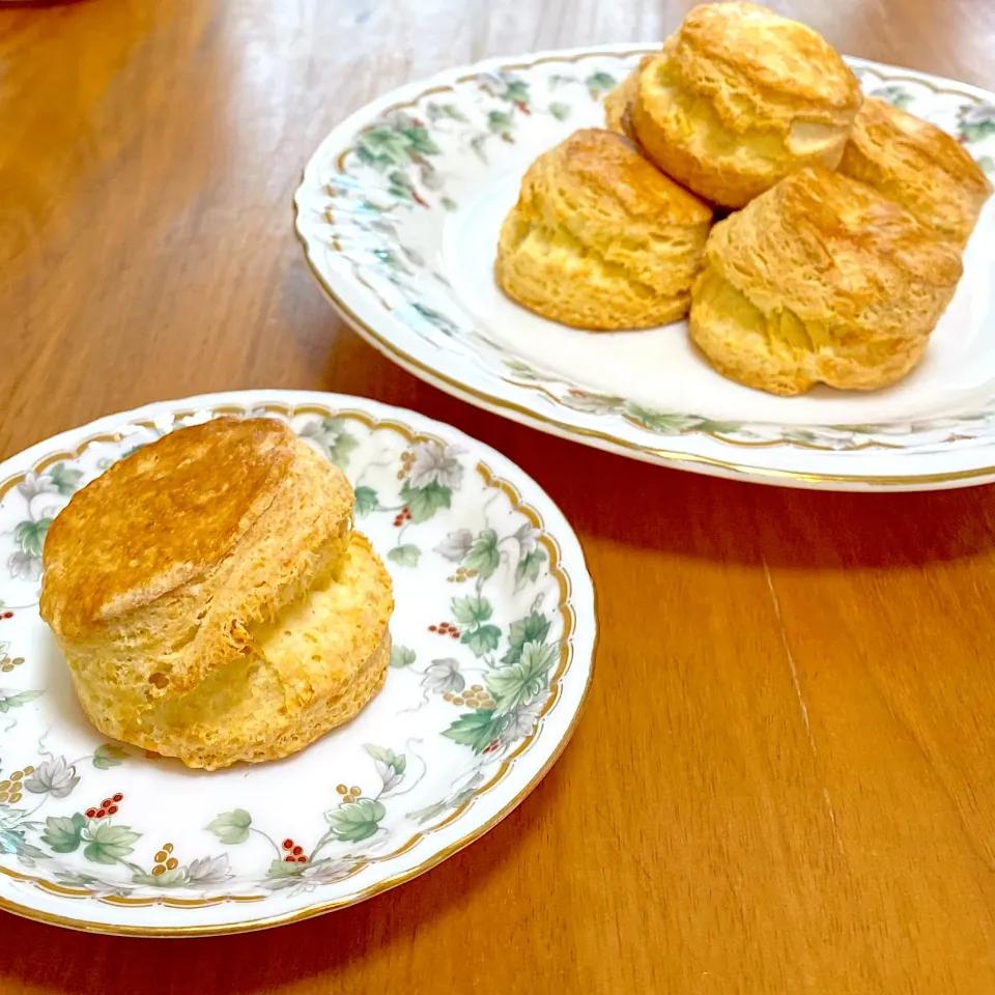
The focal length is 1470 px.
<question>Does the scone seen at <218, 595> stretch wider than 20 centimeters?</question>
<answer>no</answer>
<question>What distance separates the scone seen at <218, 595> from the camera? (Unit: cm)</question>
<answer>26.5 centimeters</answer>
